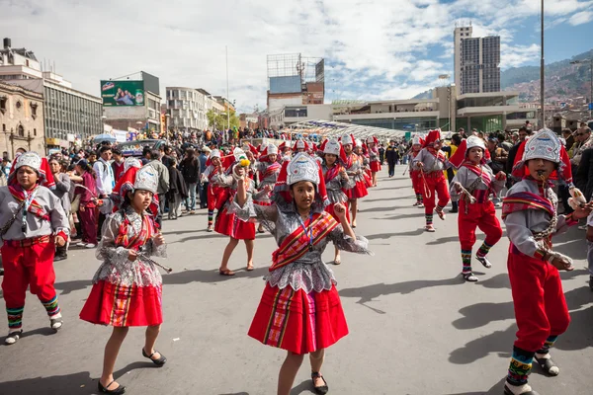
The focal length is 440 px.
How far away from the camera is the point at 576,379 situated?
3.58m

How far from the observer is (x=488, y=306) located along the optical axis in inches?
206

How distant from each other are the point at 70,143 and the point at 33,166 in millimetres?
65363

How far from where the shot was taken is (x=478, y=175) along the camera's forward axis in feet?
21.3

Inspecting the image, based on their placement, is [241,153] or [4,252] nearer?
[4,252]

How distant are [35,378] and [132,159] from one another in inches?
85.8

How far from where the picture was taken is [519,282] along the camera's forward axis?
11.5 feet

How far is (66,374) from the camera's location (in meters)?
3.92

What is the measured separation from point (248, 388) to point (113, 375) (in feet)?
4.06

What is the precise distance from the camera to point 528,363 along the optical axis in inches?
131

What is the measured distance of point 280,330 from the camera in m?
3.00

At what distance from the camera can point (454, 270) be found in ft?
22.2

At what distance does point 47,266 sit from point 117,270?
65.0 inches

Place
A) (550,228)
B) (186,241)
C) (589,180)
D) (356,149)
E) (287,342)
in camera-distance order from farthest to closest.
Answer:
(356,149)
(186,241)
(589,180)
(550,228)
(287,342)

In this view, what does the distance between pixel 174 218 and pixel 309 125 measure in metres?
30.1

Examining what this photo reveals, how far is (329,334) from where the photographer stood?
304cm

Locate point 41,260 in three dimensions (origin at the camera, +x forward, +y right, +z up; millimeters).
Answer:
(4719, -2739, -673)

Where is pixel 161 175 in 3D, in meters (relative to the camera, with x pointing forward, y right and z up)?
(11.03, -3.38, 0.56)

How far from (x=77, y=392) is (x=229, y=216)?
3.60m

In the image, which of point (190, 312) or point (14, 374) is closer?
point (14, 374)

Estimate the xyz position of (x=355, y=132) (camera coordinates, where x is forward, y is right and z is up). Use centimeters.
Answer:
(4106, 549, 604)

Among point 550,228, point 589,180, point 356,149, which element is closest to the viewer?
point 550,228

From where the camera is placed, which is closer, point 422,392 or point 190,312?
point 422,392
